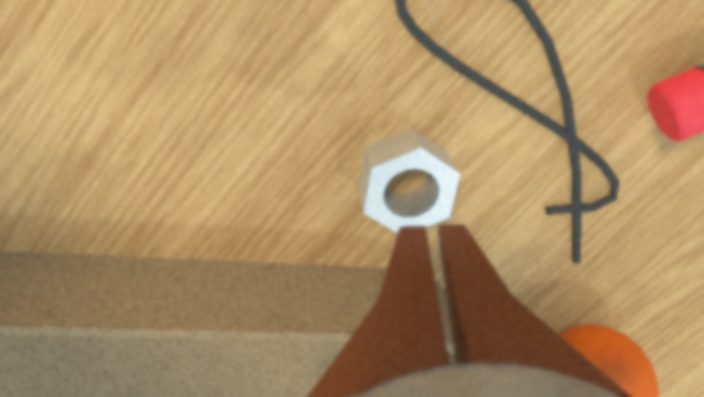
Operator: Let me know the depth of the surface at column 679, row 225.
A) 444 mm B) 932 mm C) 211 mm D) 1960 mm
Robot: C)
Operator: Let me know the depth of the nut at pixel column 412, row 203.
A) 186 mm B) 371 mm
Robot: A)
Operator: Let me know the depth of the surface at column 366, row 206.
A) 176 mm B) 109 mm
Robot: A)
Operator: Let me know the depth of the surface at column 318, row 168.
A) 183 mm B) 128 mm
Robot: A)
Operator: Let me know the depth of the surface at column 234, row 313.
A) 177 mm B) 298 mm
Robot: A)
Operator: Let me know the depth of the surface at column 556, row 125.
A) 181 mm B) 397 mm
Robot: A)
